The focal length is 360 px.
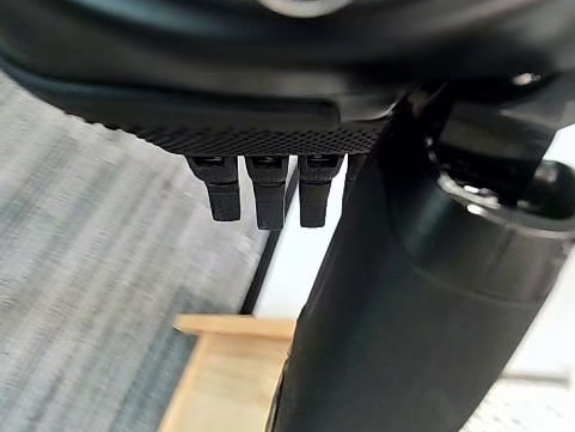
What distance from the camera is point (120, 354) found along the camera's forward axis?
57.2 centimetres

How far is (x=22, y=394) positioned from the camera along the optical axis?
19.12 inches

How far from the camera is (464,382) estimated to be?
65mm

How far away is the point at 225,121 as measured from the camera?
72 millimetres

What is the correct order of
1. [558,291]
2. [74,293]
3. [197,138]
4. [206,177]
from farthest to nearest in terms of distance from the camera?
[74,293] → [558,291] → [206,177] → [197,138]

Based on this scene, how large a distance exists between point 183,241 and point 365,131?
2.066ft

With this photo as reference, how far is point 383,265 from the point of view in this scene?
60 millimetres

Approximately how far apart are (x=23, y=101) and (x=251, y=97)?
61.7cm

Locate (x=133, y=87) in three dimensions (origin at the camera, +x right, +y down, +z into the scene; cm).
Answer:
(-2.6, -2.2, 6.2)

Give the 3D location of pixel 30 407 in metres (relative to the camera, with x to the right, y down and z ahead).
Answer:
(-0.352, 0.262, 0.490)

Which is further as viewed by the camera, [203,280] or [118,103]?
[203,280]

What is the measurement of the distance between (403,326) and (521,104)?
1.53 inches

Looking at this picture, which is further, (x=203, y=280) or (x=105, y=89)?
(x=203, y=280)

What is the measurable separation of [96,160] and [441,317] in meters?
0.630

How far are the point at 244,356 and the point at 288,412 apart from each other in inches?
17.42

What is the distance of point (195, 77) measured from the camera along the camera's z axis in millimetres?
58

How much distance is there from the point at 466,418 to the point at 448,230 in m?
0.040

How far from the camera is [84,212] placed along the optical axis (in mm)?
565

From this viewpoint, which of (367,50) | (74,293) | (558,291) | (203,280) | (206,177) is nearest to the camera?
(367,50)

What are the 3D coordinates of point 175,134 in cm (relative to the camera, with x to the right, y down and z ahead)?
(-2.6, -1.9, 8.4)

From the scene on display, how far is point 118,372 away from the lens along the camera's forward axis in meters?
0.567

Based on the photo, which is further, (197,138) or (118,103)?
(197,138)

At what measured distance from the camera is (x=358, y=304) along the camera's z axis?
0.064m
